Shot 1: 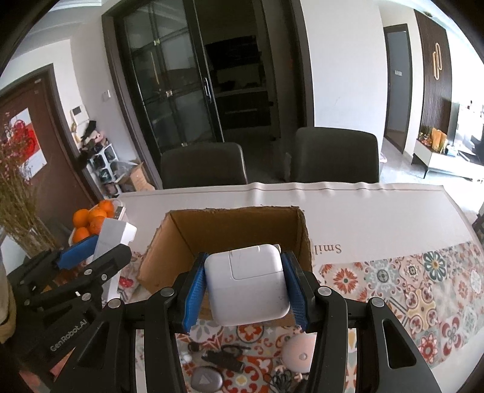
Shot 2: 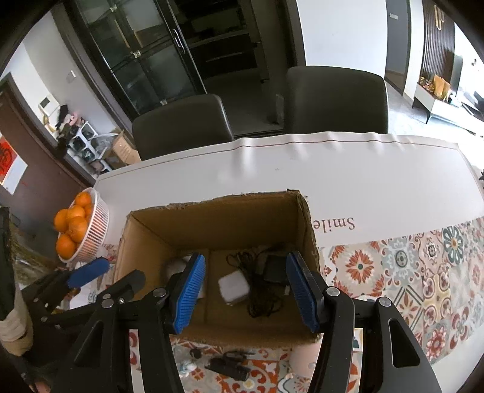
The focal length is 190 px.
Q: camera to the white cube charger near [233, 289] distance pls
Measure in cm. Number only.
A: 26.1
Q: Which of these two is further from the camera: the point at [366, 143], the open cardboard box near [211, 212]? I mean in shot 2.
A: point at [366, 143]
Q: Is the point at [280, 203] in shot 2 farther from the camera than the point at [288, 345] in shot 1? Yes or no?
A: no
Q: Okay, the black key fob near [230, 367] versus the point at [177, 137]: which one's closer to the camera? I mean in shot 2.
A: black key fob near [230, 367]
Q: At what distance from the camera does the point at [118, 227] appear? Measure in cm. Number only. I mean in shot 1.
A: 13.9
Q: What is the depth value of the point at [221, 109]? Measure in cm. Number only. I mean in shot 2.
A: 46.3
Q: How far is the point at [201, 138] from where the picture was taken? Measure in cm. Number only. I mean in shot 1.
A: 150.8
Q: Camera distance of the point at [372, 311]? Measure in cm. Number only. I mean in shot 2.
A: 6.2
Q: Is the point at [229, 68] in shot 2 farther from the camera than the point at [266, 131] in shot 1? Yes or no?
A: no
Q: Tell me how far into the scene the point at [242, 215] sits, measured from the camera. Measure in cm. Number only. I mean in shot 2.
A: 21.8
